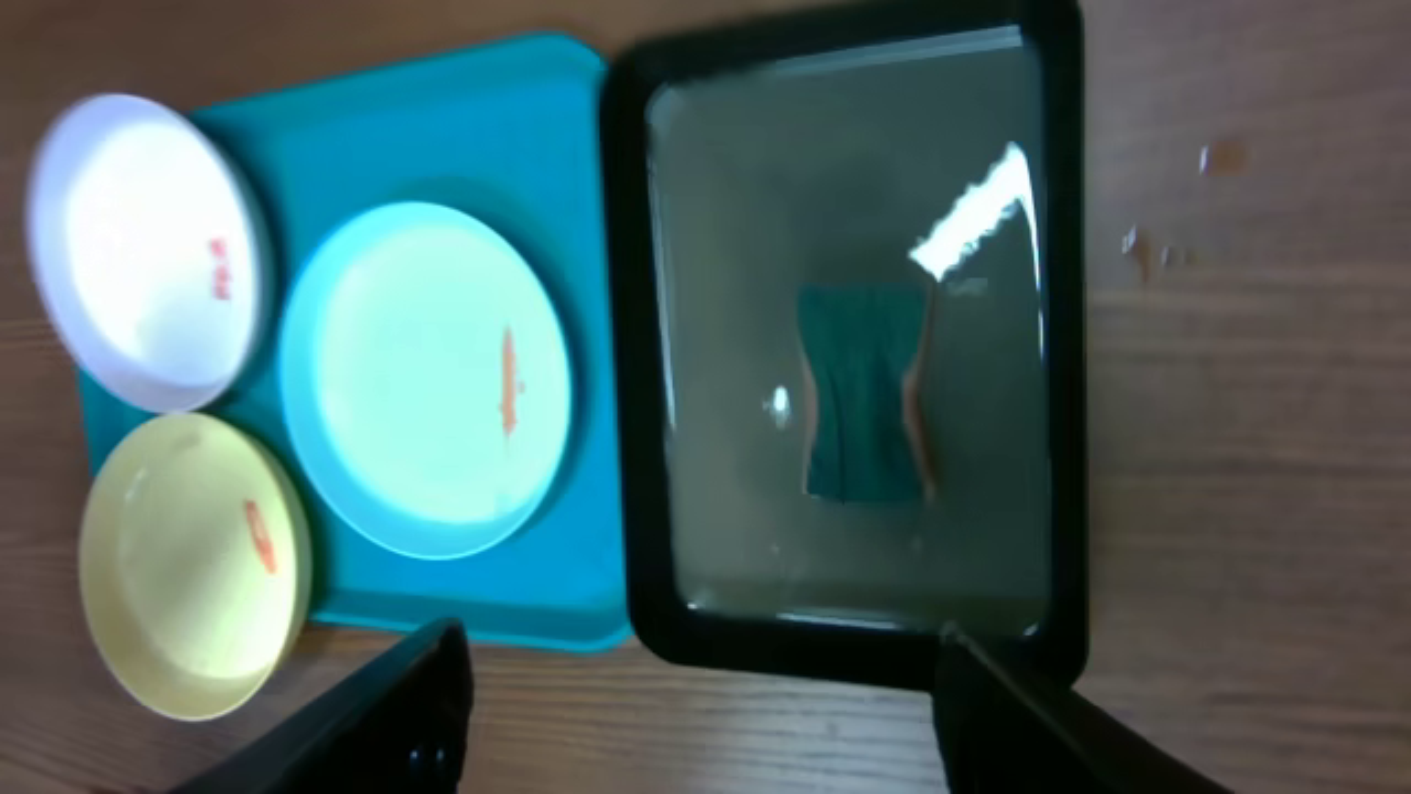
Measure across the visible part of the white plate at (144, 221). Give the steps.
Physical size ≈ 18.7 cm
Edge pixels: (127, 96), (167, 411)
Apparent size = sqrt((167 - 127)^2 + (411 - 96)^2) = 318 px
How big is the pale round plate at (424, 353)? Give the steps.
Physical size ≈ 18.9 cm
Edge pixels: (425, 204), (425, 556)
Apparent size = 556 - 204 = 352 px
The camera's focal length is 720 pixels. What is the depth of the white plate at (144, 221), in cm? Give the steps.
Distance from the camera = focal length * physical size / apparent size = 720 * 18.7 / 318 = 42.3 cm
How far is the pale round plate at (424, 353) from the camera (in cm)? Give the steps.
Distance from the camera = focal length * physical size / apparent size = 720 * 18.9 / 352 = 38.7 cm
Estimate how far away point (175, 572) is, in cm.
46.2
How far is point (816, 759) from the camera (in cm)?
34.4
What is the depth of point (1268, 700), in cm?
27.7
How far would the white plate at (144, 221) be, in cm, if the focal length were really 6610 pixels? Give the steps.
Distance from the camera = focal length * physical size / apparent size = 6610 * 18.7 / 318 = 388.7 cm
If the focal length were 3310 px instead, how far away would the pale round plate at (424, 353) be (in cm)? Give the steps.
Distance from the camera = focal length * physical size / apparent size = 3310 * 18.9 / 352 = 177.7 cm
